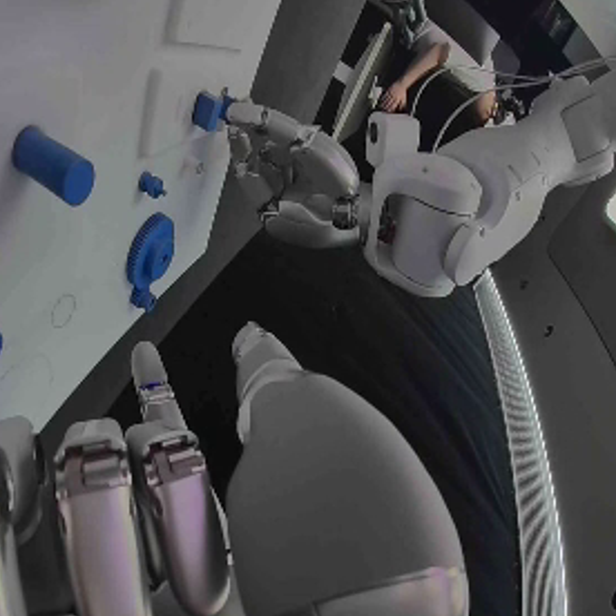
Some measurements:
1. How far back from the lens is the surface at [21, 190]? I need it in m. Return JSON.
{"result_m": 0.094}
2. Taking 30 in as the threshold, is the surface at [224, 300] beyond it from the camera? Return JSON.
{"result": true}
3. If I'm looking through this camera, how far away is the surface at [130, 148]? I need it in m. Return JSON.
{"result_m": 0.177}
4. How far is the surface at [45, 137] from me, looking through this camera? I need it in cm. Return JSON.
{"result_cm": 9.0}
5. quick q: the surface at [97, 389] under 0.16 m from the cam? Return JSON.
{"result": false}
